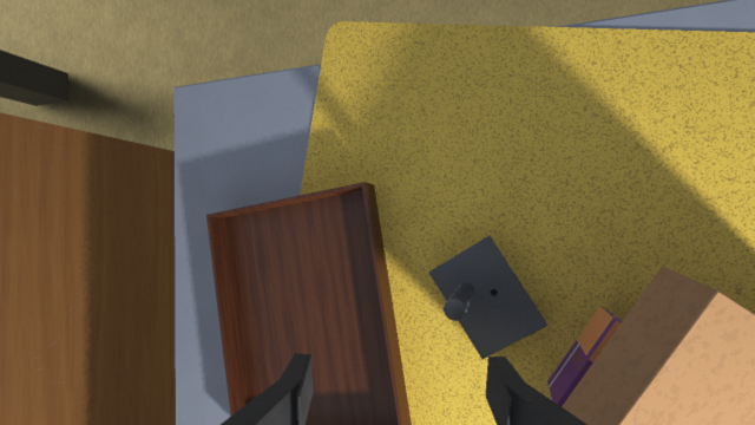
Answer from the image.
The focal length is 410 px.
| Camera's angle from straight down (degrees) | 18 |
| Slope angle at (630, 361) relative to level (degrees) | 60 |
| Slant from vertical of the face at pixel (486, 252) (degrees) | 90 |
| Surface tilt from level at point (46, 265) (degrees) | 90 |
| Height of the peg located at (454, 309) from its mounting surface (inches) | 2.3 |
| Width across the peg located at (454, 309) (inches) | 0.4 |
